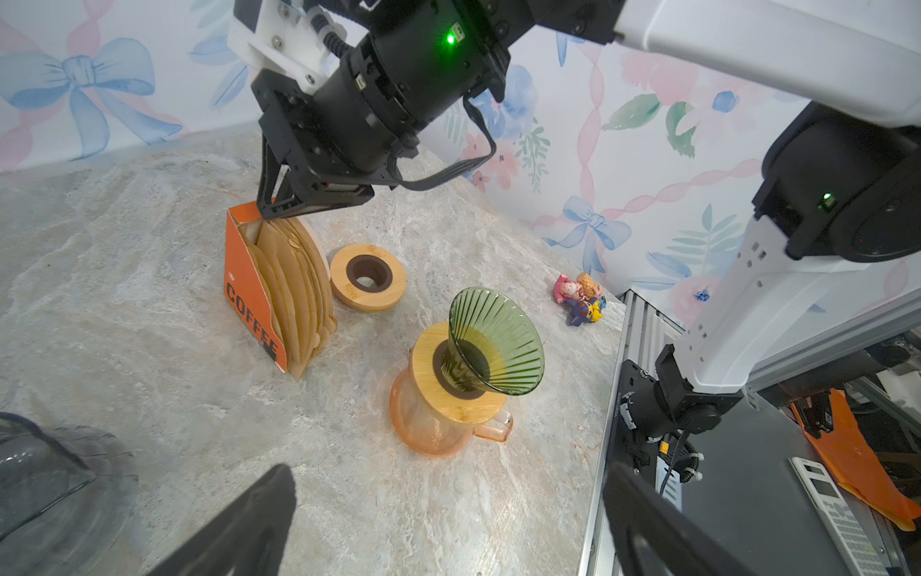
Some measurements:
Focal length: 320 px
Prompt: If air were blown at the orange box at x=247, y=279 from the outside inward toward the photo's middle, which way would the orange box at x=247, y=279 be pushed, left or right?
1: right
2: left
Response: 1

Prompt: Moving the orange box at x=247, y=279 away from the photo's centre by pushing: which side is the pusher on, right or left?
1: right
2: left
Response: 1

